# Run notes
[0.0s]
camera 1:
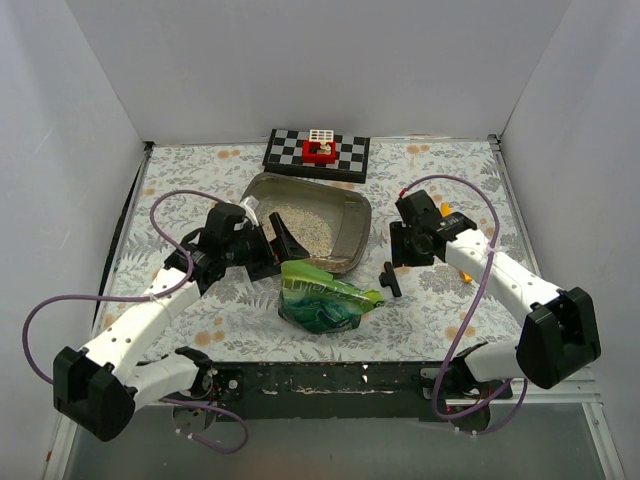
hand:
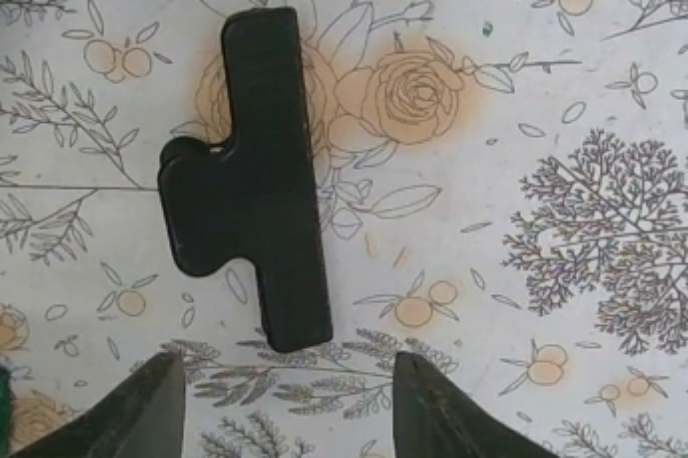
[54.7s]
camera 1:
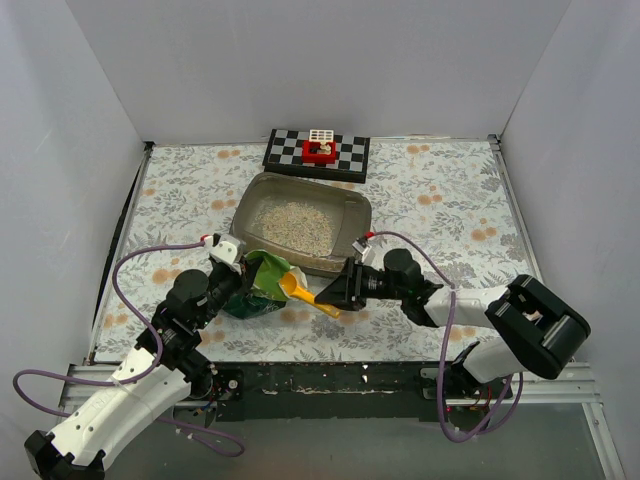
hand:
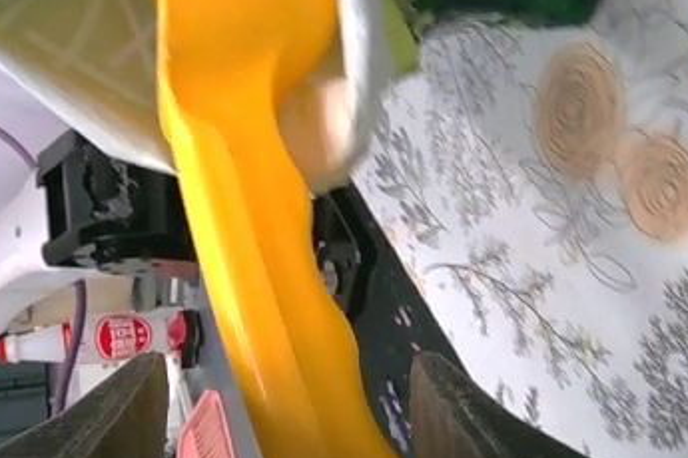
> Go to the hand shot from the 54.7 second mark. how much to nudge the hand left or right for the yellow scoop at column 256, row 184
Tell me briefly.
Best guess: 0.7 centimeters left.
